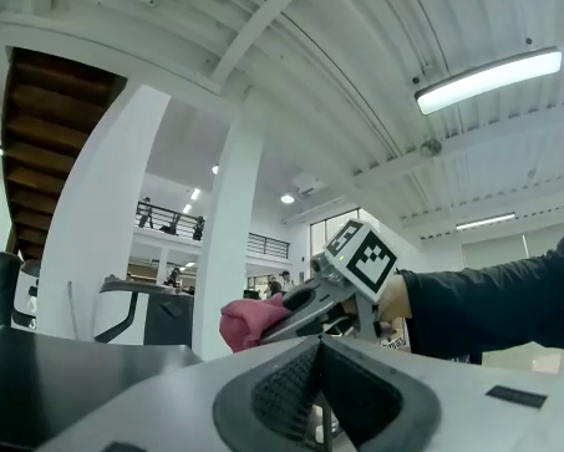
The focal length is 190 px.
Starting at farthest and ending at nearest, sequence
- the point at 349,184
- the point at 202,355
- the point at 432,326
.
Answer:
the point at 349,184, the point at 202,355, the point at 432,326

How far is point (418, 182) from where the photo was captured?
221.3 cm

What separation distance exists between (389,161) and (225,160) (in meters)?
1.805

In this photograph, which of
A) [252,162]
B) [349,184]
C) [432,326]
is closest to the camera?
[432,326]

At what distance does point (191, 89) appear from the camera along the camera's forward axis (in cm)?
120.4

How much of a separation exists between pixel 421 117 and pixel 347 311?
2028 millimetres

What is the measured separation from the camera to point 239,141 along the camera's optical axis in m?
1.272

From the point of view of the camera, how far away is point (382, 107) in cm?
139.9

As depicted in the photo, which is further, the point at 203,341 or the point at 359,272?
the point at 203,341

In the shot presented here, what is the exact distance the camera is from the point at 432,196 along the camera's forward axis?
2.431m

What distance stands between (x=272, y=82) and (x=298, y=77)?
0.218 meters

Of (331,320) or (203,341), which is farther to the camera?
(203,341)

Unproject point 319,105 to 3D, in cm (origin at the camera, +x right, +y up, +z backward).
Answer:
(29.8, 109.0, -152.9)

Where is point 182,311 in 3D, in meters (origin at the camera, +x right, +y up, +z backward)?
(-0.692, -0.562, -1.162)

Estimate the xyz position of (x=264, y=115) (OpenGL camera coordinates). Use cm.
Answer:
(-16.6, 92.0, -148.2)

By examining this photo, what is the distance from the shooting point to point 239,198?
117.1cm

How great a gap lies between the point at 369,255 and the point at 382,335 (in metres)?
0.117

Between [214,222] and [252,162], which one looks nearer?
[214,222]

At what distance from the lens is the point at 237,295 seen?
3.276 feet

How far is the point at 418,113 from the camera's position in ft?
4.356

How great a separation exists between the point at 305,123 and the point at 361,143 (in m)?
0.645

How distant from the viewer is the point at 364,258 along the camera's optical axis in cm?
17.1

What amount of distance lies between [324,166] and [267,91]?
2.985ft
